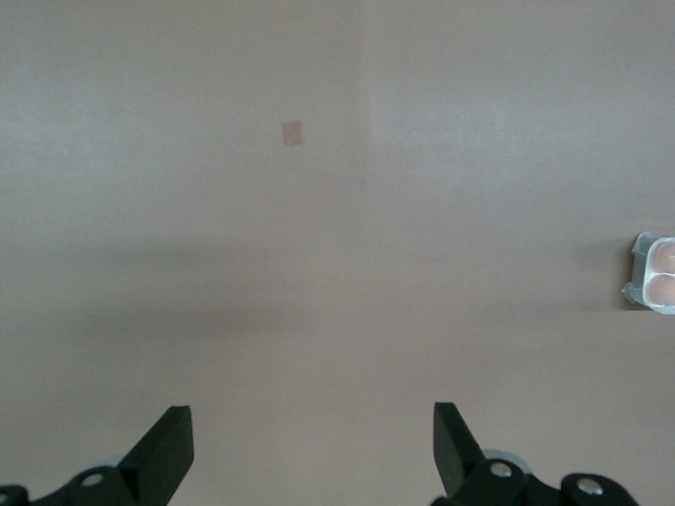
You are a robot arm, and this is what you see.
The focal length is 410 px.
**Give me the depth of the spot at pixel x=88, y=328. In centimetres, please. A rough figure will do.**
~56 centimetres

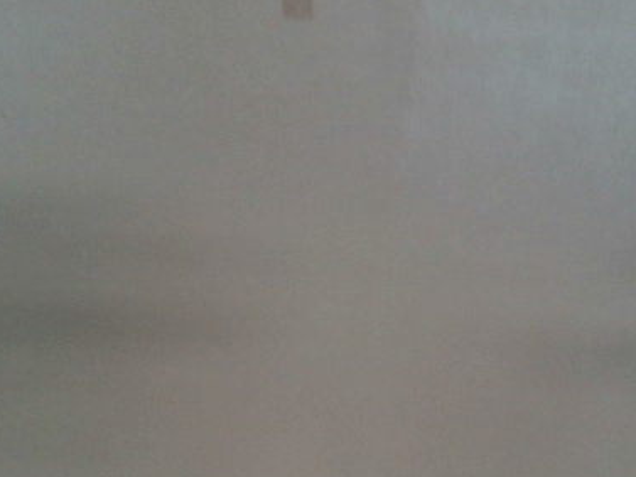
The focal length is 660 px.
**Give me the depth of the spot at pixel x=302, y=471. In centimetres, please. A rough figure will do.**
~61 centimetres

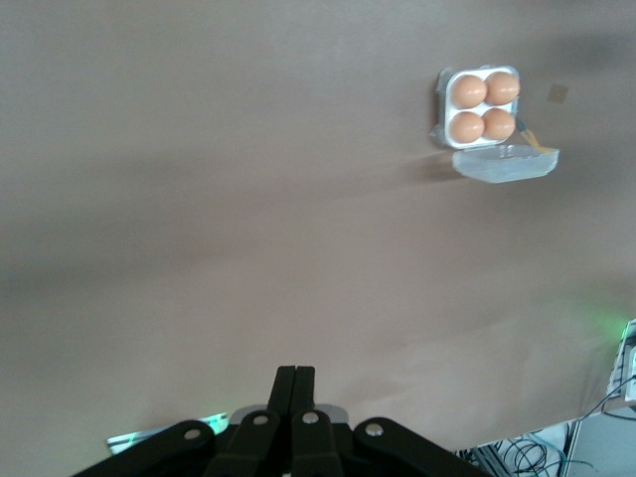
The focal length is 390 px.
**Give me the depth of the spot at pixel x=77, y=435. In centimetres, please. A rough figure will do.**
~62 centimetres

